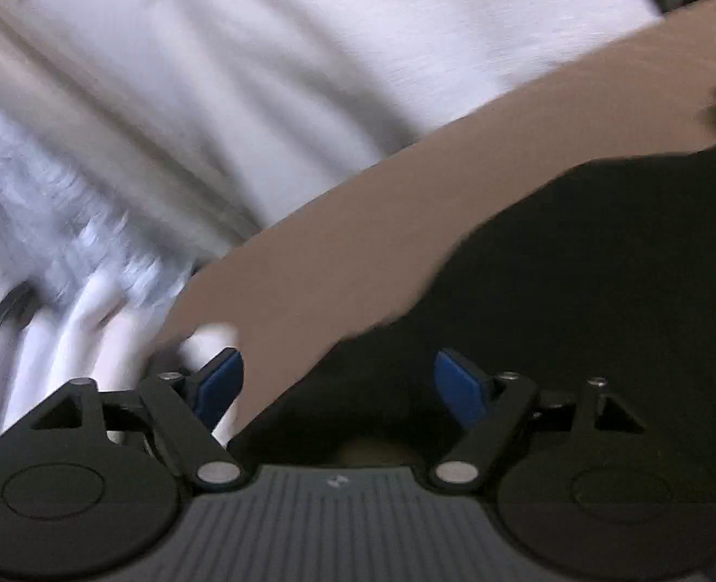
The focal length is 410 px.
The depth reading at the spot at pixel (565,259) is 10 inches.
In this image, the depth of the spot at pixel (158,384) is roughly 4 inches.
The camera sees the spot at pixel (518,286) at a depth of 11 inches.
